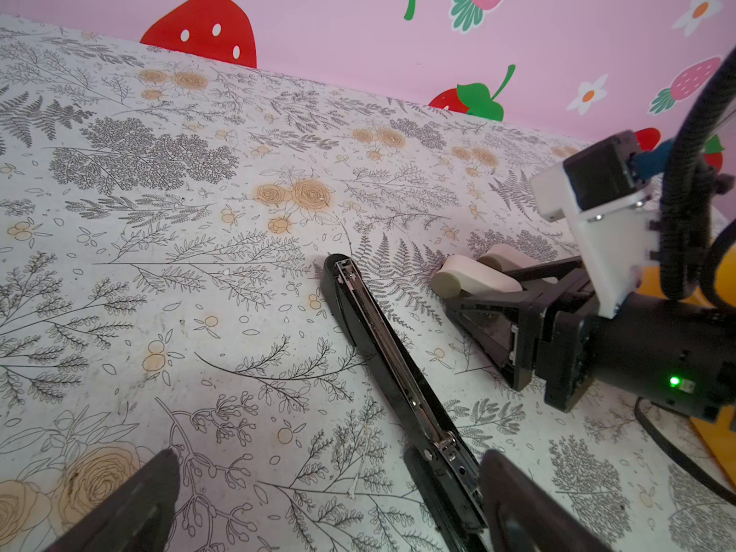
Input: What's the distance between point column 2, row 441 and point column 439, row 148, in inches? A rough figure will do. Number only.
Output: 19
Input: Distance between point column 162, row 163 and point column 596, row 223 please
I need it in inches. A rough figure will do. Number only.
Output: 13
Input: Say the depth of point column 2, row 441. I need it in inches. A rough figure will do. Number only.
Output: 5
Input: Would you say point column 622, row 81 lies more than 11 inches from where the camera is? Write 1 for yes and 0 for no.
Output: 1
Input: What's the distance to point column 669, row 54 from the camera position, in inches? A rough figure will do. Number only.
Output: 23
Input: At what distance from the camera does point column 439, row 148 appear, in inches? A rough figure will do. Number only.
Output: 18
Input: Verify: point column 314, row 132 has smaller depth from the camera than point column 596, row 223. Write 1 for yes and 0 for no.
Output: 0
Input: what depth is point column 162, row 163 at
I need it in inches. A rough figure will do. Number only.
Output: 11
